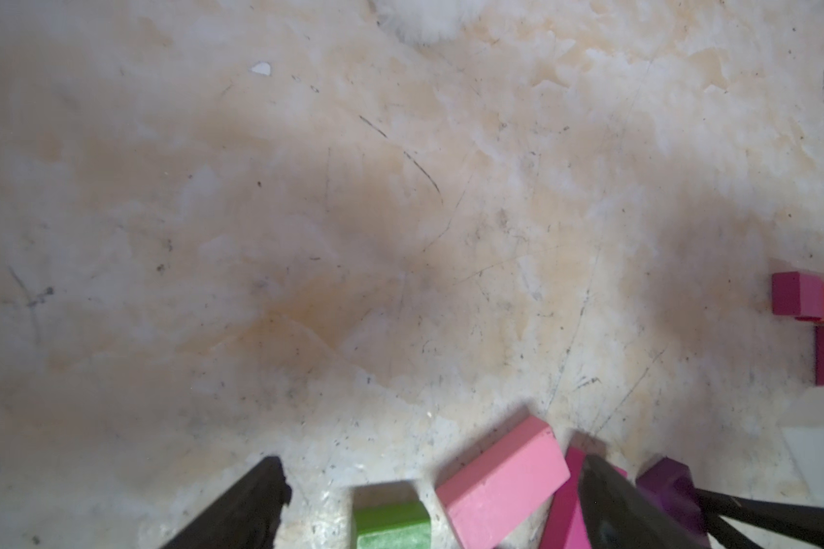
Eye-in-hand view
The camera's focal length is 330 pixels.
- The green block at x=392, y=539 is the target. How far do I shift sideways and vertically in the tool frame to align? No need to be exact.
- 1 centimetre to the left; 5 centimetres down
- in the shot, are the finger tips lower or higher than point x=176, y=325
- lower
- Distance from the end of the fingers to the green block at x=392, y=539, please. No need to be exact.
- 5 centimetres
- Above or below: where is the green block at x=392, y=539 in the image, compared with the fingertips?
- below
